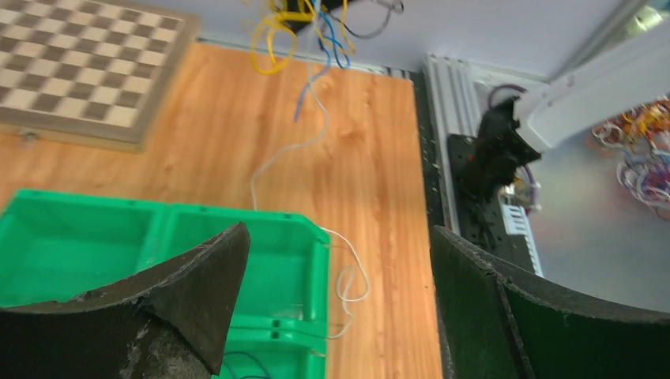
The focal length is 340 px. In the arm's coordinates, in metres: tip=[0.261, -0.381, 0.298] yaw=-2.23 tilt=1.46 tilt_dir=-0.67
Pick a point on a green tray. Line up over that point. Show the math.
Green tray: pixel (271, 353)
Spot straight below the gripper: (309, 329)
Offset right in the image ≈ -0.038 m
Offset up in the image ≈ -0.015 m
Image right, in the arm's axes = (cos(yaw), sin(yaw)) = (cos(-2.23), sin(-2.23)) = (-0.612, -0.790)
Image up, in the arm's axes = (-sin(yaw), cos(yaw)) = (0.790, -0.612)
Move = offset right × image right + offset up × image up = -0.038 × (-0.612, -0.790) + (-0.015) × (0.790, -0.612) = (0.011, 0.039) m
Goal = tip + move = (0.261, -0.381) + (0.011, 0.039) = (0.272, -0.342) m
Distance to move = √(0.011² + 0.039²) = 0.041 m
Lined up to begin with (within 0.02 m)? 0.041 ≥ 0.02, so no
